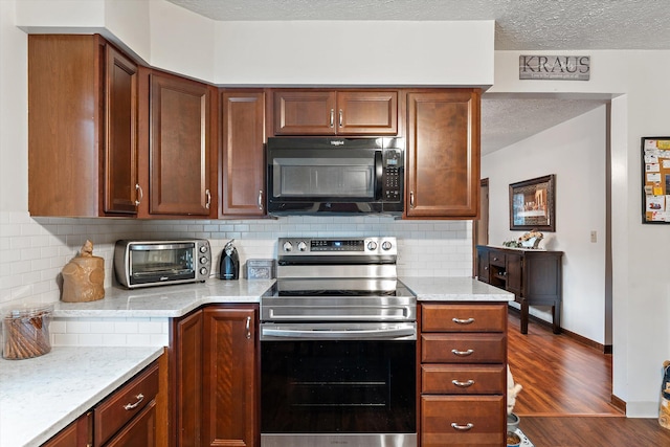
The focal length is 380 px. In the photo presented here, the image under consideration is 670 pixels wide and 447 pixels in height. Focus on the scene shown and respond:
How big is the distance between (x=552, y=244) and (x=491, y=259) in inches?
31.1

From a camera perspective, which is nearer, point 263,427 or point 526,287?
point 263,427

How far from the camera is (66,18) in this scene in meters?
1.62

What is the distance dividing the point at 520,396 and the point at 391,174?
6.67ft

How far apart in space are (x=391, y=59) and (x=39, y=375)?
7.08 feet

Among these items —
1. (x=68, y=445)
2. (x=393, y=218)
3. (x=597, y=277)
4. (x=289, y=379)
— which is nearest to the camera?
(x=68, y=445)

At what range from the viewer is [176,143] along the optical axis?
6.88ft

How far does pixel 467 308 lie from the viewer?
199 centimetres

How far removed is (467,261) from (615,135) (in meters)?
1.41

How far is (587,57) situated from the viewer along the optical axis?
260 cm

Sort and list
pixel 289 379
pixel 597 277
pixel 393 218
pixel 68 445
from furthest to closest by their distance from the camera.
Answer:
pixel 597 277 > pixel 393 218 > pixel 289 379 > pixel 68 445

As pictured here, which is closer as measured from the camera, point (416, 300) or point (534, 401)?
point (416, 300)

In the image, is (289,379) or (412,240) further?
(412,240)

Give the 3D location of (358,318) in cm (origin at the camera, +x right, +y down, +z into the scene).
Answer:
(12, 49, 197)

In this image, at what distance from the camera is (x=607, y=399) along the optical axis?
2844 mm

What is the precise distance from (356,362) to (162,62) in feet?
6.10

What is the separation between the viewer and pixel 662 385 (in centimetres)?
252

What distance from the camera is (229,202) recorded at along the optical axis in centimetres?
228

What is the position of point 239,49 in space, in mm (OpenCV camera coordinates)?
(-556, -1009, 2230)

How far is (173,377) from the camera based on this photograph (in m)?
1.68

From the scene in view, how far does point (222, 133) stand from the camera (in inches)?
89.4

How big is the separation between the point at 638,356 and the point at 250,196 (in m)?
2.78

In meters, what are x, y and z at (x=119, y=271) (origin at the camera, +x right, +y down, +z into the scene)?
(-1.20, 0.27, 2.13)
